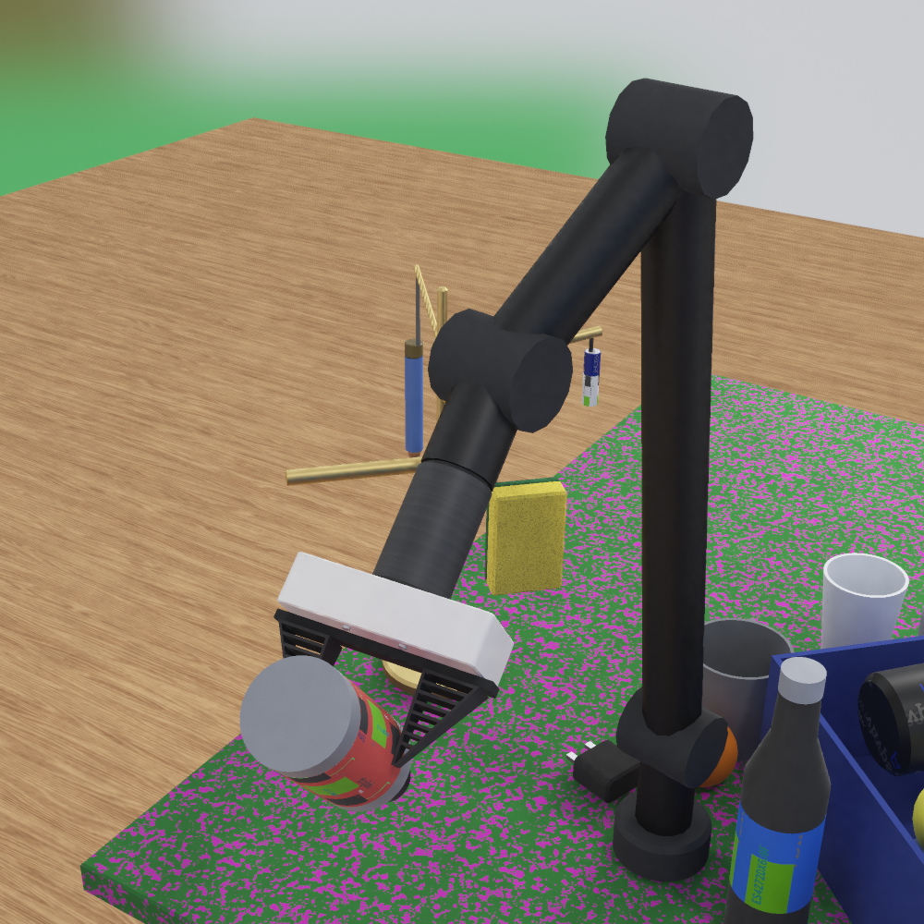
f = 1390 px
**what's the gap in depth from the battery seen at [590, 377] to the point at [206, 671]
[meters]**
1.611m

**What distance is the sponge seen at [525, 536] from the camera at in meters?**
1.046m

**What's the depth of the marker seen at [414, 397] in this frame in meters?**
1.290m

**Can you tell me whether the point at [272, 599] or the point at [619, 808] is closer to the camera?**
The point at [619, 808]

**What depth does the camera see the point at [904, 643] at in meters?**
1.156m

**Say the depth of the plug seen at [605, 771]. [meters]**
1.149m

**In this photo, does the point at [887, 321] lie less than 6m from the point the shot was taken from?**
Yes

